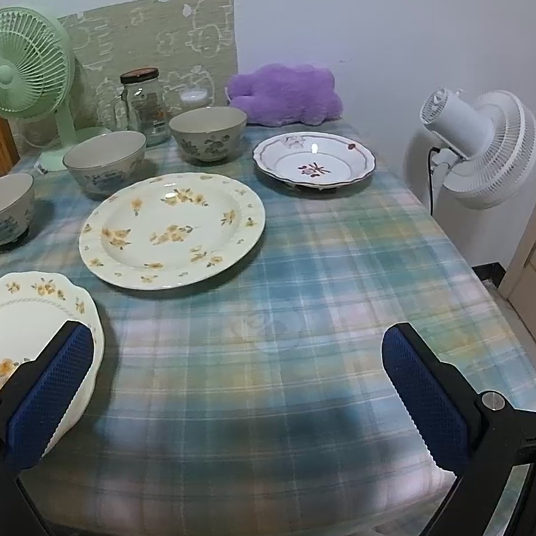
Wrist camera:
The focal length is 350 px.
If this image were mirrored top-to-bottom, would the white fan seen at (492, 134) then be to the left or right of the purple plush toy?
Right

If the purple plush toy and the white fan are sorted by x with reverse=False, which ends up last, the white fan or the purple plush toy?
The white fan

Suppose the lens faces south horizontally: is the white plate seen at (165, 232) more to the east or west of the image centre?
East

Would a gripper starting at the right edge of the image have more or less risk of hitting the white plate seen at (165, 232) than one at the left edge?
Less

